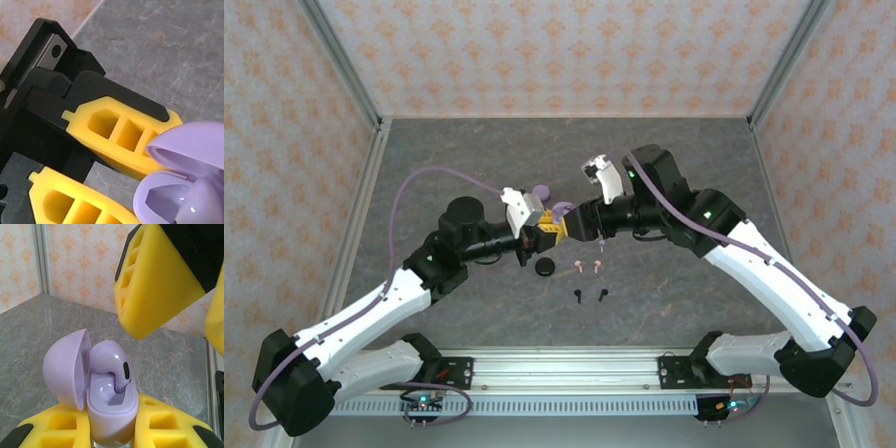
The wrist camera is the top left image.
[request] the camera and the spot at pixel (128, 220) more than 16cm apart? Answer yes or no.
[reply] no
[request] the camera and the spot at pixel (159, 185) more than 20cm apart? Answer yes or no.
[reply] no
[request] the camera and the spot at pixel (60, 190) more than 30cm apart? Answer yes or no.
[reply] no
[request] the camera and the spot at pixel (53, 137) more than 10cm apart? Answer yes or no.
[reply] yes
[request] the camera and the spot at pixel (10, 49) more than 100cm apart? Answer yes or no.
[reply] no
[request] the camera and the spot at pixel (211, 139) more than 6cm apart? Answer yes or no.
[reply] yes
